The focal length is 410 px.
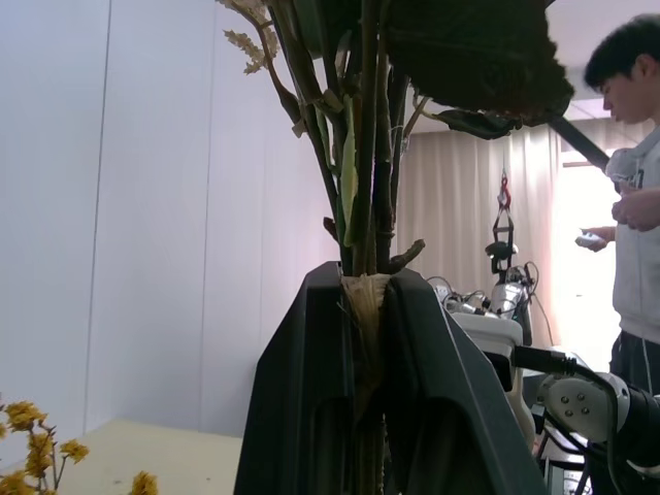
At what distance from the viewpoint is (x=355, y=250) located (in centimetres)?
8.8

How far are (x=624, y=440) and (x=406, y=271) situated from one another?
1.171ft

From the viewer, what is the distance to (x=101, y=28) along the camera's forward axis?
0.828 meters

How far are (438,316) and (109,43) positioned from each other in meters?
1.014

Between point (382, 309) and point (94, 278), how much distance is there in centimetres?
90.4

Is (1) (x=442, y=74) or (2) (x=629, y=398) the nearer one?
(1) (x=442, y=74)

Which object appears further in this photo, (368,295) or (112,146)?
(112,146)

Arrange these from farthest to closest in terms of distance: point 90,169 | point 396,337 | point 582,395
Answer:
point 90,169 → point 582,395 → point 396,337

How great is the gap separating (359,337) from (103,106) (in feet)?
3.117

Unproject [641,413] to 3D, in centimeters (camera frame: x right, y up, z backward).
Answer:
(25.9, -13.4, -32.6)

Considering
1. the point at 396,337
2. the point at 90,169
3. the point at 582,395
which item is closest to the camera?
the point at 396,337

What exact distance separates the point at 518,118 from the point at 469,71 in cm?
1.4

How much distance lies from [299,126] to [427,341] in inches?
2.41

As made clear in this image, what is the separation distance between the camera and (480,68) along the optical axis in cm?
7.9

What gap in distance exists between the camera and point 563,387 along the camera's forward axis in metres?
0.322

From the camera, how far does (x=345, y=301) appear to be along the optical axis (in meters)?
0.076

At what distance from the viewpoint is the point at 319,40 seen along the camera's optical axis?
0.286ft

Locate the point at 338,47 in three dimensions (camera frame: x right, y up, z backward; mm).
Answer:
(3, 43, -86)

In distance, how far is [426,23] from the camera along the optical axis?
0.258 ft

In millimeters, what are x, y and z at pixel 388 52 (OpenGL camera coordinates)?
(13, 41, -83)

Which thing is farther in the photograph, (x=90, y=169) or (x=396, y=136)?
(x=90, y=169)

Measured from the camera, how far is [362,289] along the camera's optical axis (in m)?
0.081

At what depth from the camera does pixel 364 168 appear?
87 mm
